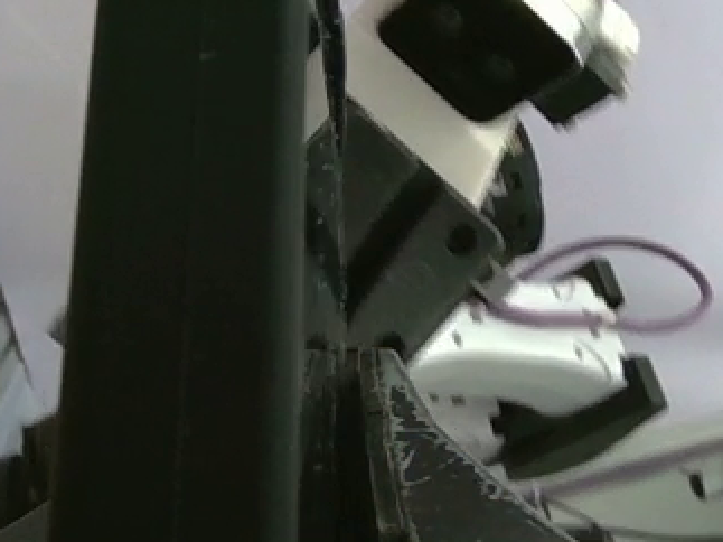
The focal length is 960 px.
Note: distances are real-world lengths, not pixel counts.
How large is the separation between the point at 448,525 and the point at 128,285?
0.034 meters

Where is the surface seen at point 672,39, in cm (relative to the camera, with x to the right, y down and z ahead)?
(26.6, -19.9, 81.1)

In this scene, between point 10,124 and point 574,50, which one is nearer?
point 574,50

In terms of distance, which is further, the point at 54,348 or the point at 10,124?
the point at 54,348

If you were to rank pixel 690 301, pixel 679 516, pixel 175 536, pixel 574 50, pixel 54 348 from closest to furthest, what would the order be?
1. pixel 175 536
2. pixel 574 50
3. pixel 54 348
4. pixel 690 301
5. pixel 679 516

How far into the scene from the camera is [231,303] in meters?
0.071

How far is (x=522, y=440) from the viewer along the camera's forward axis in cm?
55.5

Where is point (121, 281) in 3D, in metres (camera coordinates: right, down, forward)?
(-0.018, 0.001, 0.071)

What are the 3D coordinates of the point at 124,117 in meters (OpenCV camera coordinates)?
(-0.019, -0.012, 0.075)

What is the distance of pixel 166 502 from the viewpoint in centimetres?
6.5

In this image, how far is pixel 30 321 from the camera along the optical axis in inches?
32.43

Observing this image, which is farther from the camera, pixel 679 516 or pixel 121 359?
pixel 679 516

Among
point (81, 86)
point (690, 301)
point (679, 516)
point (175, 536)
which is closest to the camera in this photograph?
point (175, 536)

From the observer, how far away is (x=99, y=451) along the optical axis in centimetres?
6.7

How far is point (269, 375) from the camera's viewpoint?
0.069 m

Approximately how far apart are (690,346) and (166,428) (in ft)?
2.977

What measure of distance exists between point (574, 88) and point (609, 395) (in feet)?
1.008

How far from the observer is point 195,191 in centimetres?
7.4

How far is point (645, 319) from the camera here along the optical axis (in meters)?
0.900

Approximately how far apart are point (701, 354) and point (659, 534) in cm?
18.0

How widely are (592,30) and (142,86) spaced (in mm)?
184

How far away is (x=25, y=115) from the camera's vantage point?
2.500ft
